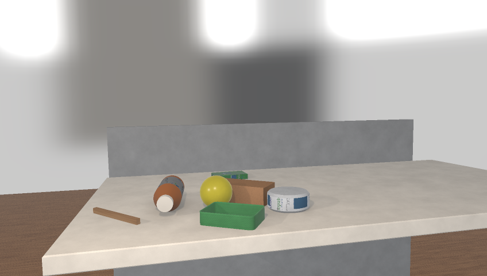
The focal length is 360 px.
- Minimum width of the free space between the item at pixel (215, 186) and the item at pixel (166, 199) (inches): 1.4
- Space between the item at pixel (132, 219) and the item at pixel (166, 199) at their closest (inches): 1.5
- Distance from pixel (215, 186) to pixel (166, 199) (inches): 3.9
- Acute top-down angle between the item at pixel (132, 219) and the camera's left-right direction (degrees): 35
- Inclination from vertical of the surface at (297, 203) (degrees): 0
